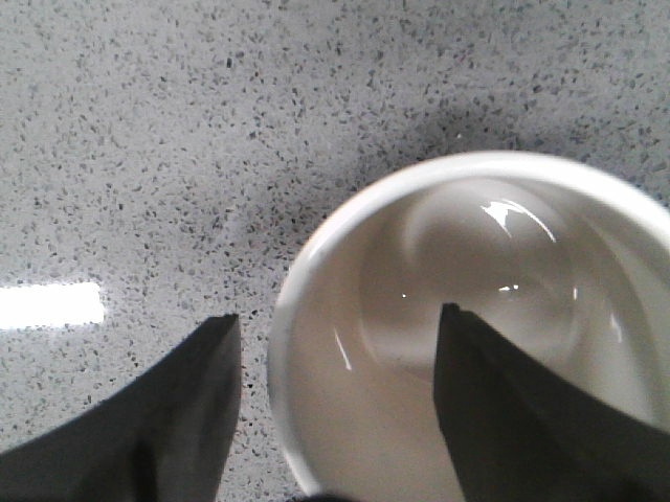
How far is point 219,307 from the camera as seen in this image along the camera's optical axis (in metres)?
0.207

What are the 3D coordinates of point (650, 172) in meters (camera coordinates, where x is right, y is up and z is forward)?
(0.106, 0.019, 0.175)

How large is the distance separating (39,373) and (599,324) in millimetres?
224

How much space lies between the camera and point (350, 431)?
14.4cm

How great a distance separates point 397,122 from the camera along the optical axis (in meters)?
0.188

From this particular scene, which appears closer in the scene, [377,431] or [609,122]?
[377,431]

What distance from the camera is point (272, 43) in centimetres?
19.3

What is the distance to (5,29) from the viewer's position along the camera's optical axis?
212 millimetres

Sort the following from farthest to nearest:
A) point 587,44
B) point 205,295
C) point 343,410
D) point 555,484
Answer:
point 205,295 > point 587,44 > point 343,410 > point 555,484

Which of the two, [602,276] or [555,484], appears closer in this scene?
[555,484]

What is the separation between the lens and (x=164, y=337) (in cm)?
21.3

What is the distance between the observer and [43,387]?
22.6cm

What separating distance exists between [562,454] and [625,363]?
10.0cm

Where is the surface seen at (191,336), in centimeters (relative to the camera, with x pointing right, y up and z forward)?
(-3.0, -2.2, 10.5)

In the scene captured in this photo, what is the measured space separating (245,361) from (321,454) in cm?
9.1

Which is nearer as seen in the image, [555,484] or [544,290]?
[555,484]

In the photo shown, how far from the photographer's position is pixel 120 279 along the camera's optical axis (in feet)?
0.702

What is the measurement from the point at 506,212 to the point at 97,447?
5.87 inches

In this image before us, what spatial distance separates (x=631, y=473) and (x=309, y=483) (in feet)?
0.234

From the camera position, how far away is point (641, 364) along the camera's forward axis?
0.477 feet

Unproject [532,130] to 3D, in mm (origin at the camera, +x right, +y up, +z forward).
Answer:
(69, 34, 180)

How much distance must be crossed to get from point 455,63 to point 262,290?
0.366 ft

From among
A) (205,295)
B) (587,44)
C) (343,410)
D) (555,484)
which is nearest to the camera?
(555,484)
